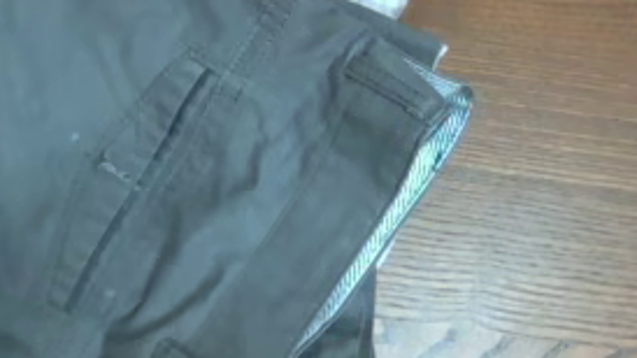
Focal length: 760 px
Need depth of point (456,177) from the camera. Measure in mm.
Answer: 426mm.
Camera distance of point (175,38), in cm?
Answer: 33.2cm.
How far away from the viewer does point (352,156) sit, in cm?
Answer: 32.8cm.
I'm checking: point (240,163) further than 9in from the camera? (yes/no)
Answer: Yes.
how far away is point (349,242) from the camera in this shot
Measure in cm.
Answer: 32.3cm.
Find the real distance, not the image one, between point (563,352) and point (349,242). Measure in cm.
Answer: 16.3cm.
